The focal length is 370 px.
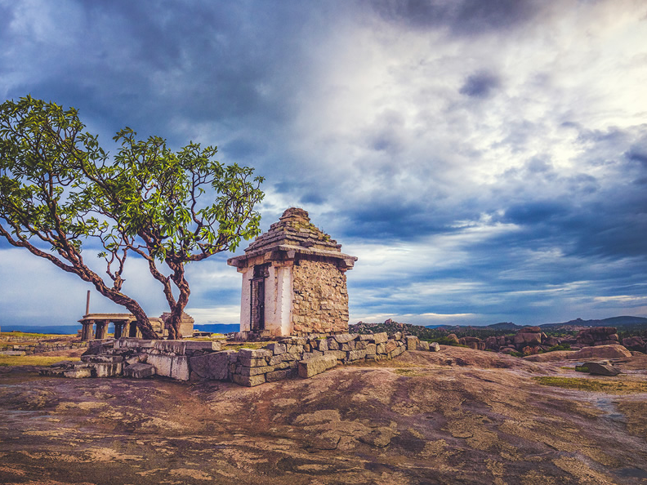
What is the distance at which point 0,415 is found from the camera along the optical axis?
6.16 meters

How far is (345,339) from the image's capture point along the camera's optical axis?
12346mm

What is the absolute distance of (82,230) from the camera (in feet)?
50.3

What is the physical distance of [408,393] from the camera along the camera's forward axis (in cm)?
773

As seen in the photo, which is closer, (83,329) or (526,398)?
(526,398)

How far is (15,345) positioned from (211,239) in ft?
72.0

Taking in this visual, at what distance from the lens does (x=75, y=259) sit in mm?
14084

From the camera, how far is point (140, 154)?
14023mm

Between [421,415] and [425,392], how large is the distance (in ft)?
3.25

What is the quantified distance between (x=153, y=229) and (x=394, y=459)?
1219 centimetres

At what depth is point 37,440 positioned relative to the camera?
4.66 m

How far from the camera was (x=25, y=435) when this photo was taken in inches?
192

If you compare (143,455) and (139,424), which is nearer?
(143,455)

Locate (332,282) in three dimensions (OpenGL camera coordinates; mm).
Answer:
(436, -1999, -17709)

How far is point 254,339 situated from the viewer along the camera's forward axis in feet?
54.2

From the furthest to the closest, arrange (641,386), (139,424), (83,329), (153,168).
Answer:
(83,329) > (153,168) > (641,386) > (139,424)

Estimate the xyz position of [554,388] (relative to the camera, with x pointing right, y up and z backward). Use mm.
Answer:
(5509, -3508, -8766)

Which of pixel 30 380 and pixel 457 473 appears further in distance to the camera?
pixel 30 380

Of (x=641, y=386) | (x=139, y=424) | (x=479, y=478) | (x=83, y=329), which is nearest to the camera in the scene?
(x=479, y=478)

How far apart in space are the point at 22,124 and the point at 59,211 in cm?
343

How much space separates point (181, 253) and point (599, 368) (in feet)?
48.9

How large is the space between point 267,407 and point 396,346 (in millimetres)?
7388

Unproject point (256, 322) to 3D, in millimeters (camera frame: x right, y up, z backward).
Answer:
(-3200, -3851, -17417)
